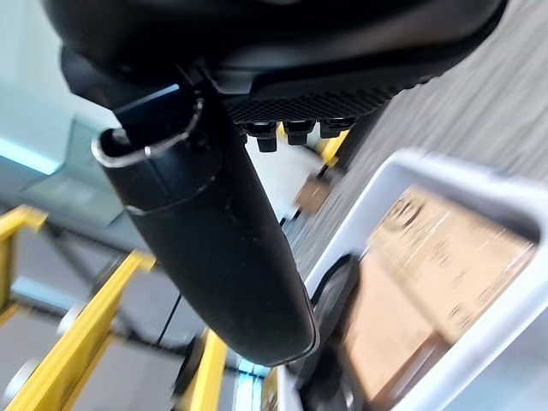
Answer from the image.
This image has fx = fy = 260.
The point at (208, 276) — depth?
Answer: 62 mm.
The point at (461, 55) — depth?
Answer: 50 mm.
The point at (186, 166) — depth?
Answer: 51 mm.
The point at (509, 369) — depth?
Answer: 270 mm.
The point at (196, 113) — depth?
Answer: 50 mm.
The point at (393, 94) — depth?
Answer: 58 mm.
Guess how far the point at (351, 114) is from the lens.
Answer: 66 mm.
